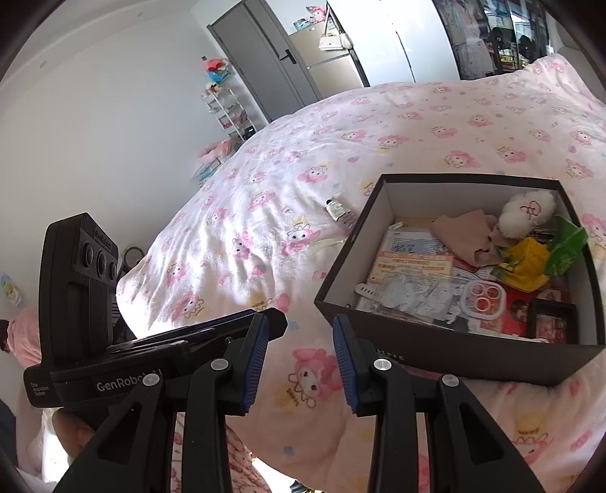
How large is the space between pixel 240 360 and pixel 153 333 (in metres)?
0.461

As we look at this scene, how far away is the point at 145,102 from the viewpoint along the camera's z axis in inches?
59.67

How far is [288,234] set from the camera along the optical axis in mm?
490

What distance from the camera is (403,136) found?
1.742 feet

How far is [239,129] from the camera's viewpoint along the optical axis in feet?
7.443

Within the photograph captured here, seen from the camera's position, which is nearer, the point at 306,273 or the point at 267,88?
the point at 306,273

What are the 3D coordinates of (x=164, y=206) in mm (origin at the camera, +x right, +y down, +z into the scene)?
(-1313, -525, 1972)

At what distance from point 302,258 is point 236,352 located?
34.4 cm

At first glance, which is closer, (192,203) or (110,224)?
(192,203)

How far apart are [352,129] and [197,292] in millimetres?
689

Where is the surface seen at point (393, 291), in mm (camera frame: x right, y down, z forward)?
(109, 37, 254)

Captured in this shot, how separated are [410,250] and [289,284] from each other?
0.673ft

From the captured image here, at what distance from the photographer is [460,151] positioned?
1.344ft

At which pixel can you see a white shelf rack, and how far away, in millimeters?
(227, 110), 2095 millimeters

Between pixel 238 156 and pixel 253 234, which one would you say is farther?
pixel 238 156

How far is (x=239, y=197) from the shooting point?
704 millimetres

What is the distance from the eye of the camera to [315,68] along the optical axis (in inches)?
61.83

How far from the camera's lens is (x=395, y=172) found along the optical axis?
45.9cm
